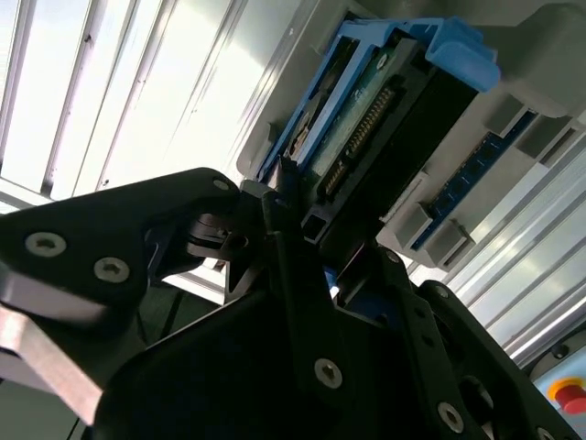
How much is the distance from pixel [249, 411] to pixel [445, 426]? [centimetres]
3.6cm
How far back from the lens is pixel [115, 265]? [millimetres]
69mm
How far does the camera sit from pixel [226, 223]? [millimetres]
108mm
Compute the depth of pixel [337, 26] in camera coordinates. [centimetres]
23.2cm
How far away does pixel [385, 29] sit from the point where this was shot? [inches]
5.0in
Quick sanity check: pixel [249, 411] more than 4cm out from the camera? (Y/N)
Y
